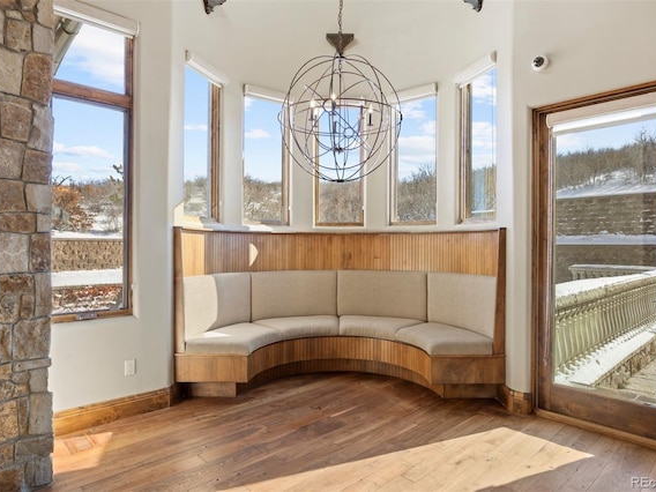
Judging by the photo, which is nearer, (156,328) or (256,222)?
(156,328)

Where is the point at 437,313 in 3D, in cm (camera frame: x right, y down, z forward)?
(110, 68, 409)

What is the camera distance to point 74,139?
2977 mm

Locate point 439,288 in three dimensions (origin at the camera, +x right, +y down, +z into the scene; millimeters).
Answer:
(1127, 425, 4087)

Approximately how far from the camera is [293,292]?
4473mm

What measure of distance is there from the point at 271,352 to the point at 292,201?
5.76ft

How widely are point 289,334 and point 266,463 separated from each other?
1.53 meters

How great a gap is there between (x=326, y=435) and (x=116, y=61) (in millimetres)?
3168

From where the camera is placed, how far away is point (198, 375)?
340 centimetres

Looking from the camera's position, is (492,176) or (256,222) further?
(256,222)

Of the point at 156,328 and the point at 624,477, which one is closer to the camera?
the point at 624,477

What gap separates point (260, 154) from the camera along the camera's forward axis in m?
4.57

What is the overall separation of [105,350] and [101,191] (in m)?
1.18

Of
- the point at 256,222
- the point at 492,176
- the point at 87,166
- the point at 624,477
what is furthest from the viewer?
the point at 256,222

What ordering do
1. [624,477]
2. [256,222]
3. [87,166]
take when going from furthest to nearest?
[256,222], [87,166], [624,477]

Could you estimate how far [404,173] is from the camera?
15.1 ft

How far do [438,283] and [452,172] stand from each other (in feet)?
3.78

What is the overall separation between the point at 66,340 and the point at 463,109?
3.98m

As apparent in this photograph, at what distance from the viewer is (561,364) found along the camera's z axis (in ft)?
10.2

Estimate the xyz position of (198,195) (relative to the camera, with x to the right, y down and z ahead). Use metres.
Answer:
(-1.26, -0.49, 3.99)

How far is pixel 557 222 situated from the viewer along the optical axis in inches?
123

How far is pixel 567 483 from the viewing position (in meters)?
2.23

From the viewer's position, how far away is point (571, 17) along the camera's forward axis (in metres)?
2.89
